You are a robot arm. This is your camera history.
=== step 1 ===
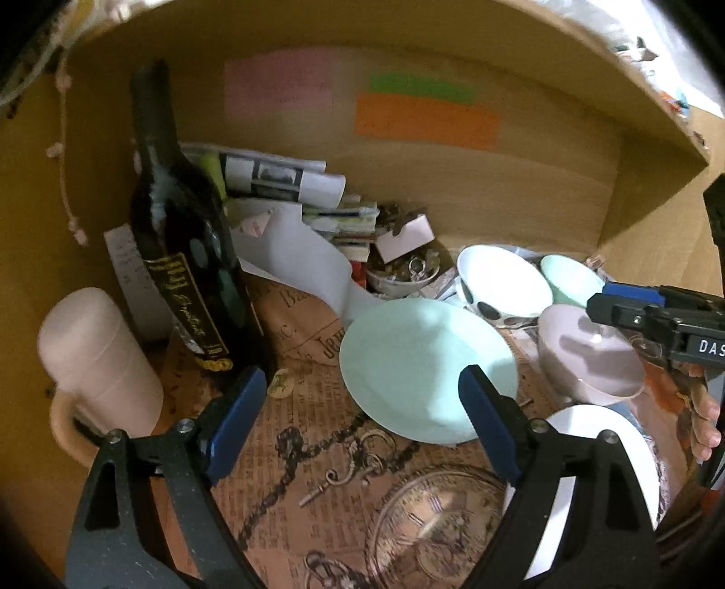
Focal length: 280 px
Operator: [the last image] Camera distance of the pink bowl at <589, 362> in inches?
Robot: 10.2
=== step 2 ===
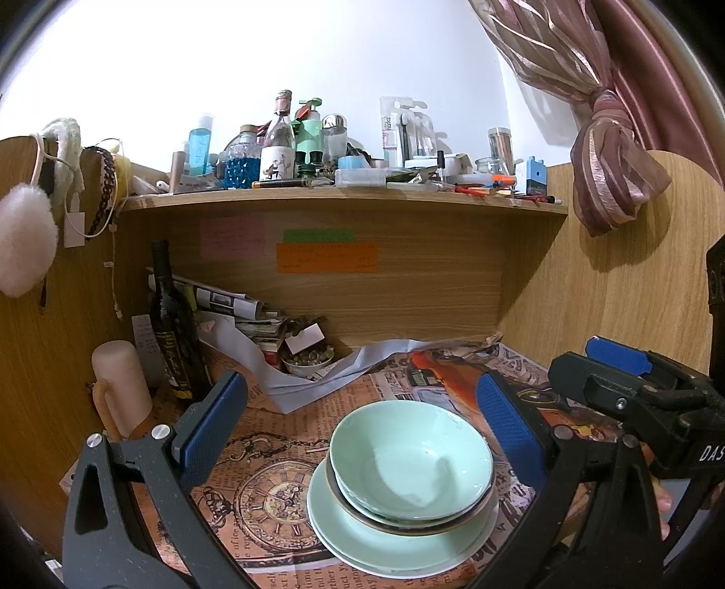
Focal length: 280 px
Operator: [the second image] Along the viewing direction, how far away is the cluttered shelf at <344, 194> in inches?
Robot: 13.3
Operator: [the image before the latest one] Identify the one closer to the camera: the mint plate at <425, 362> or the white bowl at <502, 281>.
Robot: mint plate
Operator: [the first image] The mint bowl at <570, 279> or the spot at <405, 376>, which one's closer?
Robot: spot at <405, 376>
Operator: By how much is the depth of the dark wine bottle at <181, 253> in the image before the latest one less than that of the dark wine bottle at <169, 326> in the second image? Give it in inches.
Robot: 7.1
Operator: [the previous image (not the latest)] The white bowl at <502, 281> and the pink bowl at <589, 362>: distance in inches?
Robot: 7.1
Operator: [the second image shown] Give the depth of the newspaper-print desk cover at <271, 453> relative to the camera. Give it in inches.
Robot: 12.3
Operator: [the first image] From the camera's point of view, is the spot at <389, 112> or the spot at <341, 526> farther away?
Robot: spot at <389, 112>
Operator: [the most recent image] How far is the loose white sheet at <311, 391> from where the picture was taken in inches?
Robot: 18.6
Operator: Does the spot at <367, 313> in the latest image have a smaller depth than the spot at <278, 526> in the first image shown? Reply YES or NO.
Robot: NO
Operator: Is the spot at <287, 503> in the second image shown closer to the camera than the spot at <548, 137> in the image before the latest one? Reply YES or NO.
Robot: YES
